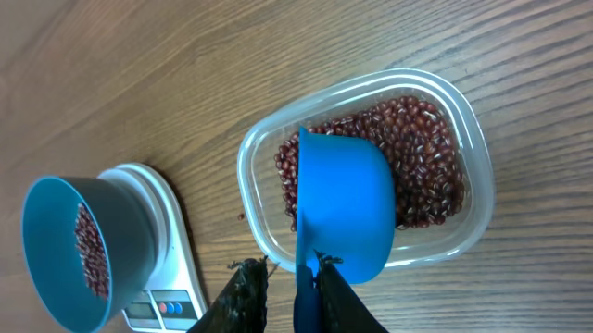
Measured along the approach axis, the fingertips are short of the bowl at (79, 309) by 16.6 centimeters.
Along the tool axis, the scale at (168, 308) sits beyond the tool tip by 18.8 centimeters.
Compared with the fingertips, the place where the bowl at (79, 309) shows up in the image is lower.
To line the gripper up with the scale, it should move 15.6 centimeters to the left and 24.3 centimeters down.
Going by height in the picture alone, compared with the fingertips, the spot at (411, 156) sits higher.
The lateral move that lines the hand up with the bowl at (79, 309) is 24.5 centimeters to the left.
